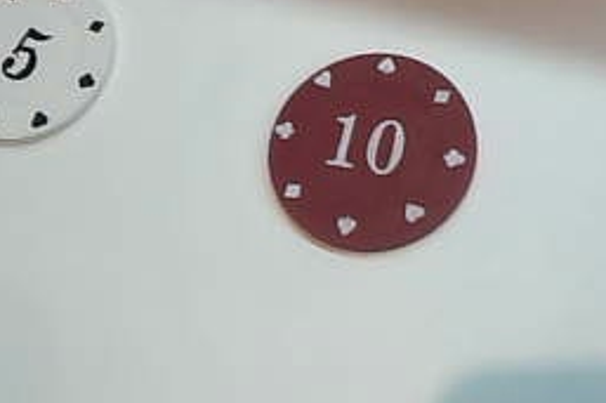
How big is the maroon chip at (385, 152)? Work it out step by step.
Actual span ≈ 3.8 cm
Opposite edges: (269, 152), (475, 152)
Apparent span = 475 − 269 = 206 px
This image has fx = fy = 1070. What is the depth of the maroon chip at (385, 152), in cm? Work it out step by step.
Depth = focal length × actual span / apparent span = 1070 × 3.8 / 206 = 19.7 cm
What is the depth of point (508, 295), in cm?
18.2
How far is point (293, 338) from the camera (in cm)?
18.9
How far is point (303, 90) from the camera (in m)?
0.205
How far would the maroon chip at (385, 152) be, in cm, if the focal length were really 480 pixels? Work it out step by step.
Depth = focal length × actual span / apparent span = 480 × 3.8 / 206 = 8.9 cm
